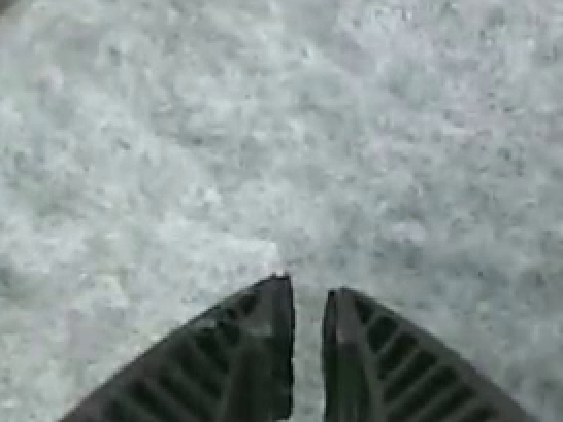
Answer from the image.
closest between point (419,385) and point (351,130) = point (419,385)
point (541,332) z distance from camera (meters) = 0.140
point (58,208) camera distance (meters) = 0.147
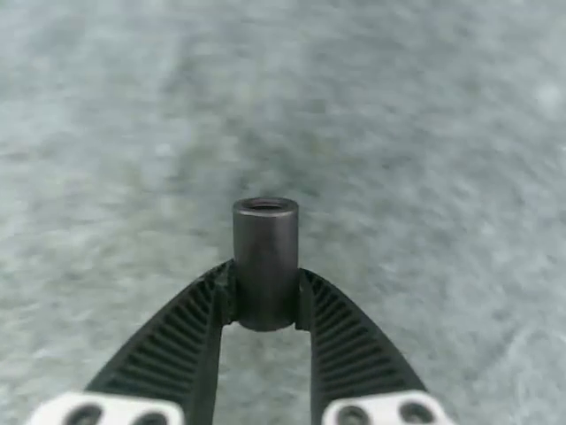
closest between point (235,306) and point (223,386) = point (235,306)
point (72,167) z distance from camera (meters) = 0.133
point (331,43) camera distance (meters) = 0.126
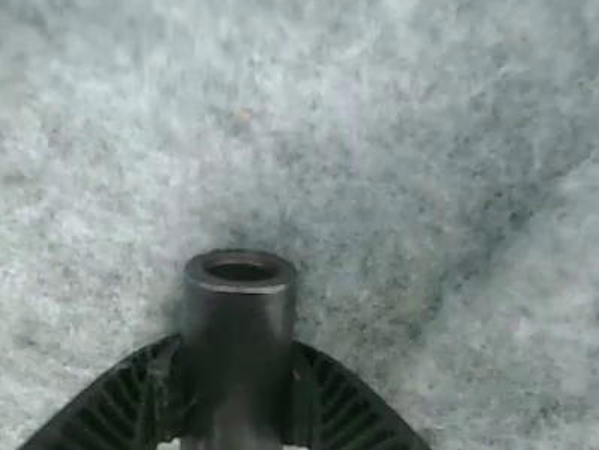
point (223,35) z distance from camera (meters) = 0.105
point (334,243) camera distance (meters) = 0.115
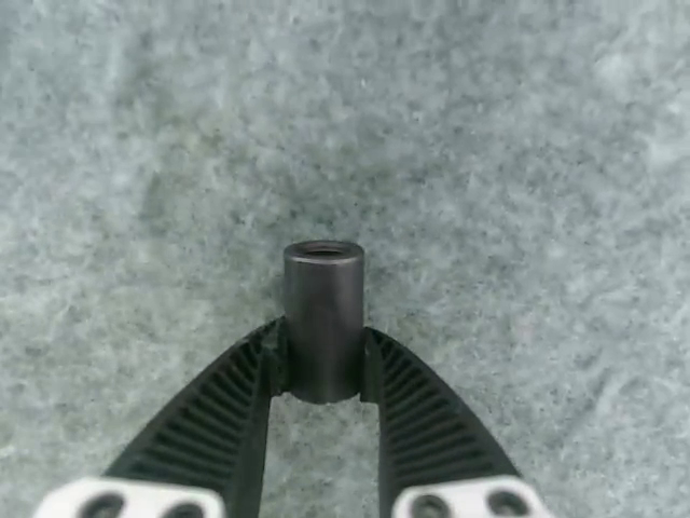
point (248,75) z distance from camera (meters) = 0.122
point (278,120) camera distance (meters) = 0.123
